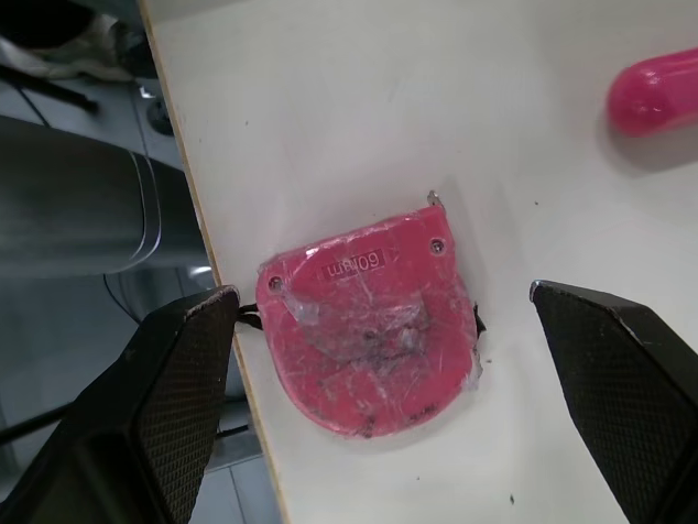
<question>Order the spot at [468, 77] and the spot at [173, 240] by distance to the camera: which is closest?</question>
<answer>spot at [468, 77]</answer>
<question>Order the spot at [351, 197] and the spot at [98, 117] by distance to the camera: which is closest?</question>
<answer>spot at [351, 197]</answer>
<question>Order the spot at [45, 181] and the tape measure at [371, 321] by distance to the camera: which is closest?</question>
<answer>tape measure at [371, 321]</answer>
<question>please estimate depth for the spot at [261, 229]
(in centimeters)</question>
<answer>13.3</answer>
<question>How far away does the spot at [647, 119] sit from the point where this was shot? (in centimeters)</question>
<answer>11.8</answer>
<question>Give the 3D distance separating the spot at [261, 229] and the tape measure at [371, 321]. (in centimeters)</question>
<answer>4.6</answer>
